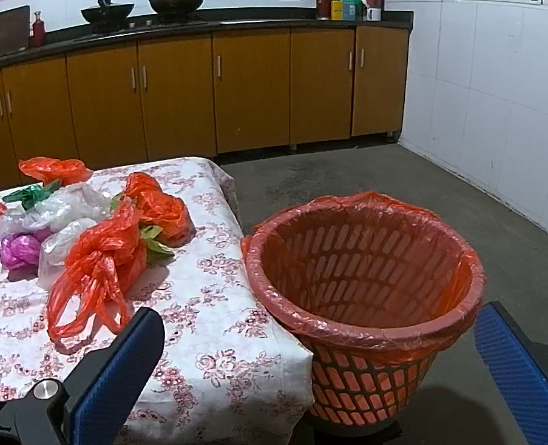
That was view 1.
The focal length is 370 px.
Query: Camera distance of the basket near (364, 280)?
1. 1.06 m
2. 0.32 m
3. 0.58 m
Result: 3
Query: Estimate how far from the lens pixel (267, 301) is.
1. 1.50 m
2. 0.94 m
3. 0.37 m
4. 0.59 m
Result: 3
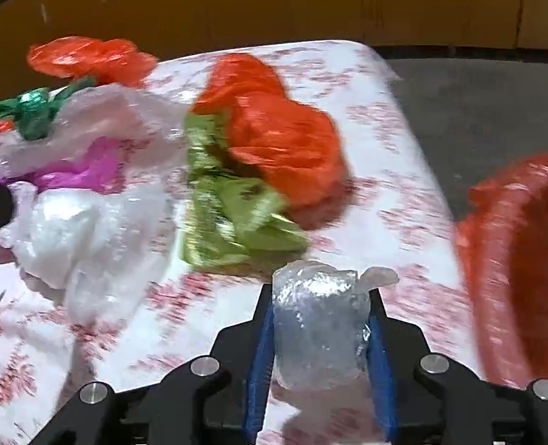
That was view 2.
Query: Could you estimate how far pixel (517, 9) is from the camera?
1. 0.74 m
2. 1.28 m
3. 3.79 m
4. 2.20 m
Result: 2
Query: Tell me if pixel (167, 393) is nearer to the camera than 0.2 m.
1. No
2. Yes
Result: 2
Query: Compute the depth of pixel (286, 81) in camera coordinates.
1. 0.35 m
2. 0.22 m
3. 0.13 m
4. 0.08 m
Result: 1
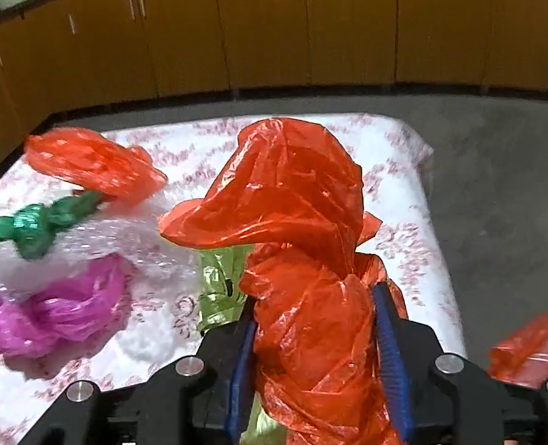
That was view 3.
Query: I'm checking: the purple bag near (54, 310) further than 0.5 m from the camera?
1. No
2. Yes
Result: 1
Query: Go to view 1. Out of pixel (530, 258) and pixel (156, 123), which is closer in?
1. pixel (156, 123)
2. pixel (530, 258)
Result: 2
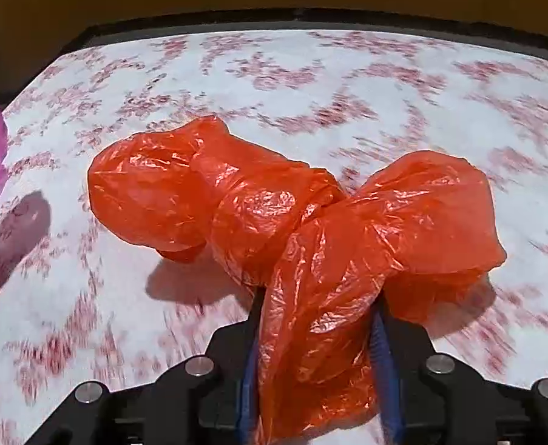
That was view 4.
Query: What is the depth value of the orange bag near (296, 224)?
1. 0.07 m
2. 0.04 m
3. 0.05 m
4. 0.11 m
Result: 4
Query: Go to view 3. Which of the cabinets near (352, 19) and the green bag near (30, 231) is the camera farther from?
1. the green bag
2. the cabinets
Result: 2
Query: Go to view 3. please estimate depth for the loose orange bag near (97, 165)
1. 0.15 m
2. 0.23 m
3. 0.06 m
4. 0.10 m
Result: 2
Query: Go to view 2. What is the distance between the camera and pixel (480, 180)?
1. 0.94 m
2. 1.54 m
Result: 1
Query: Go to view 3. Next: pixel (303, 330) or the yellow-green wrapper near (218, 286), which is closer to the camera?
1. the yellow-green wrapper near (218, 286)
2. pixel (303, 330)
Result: 2
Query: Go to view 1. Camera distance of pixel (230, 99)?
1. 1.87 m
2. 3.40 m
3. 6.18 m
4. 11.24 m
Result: 1
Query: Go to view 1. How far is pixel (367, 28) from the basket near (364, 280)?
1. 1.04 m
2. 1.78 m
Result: 2
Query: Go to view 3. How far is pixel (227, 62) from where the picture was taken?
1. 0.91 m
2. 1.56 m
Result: 2
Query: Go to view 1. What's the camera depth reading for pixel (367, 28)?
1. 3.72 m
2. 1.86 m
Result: 2
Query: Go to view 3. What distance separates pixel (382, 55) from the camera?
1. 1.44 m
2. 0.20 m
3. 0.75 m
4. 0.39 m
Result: 1
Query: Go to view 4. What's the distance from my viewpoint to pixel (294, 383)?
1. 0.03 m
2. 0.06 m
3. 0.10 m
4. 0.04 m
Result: 3
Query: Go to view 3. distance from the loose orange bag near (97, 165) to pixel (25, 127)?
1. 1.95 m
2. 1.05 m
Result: 1
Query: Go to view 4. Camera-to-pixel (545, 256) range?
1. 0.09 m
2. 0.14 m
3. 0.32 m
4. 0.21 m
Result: 2
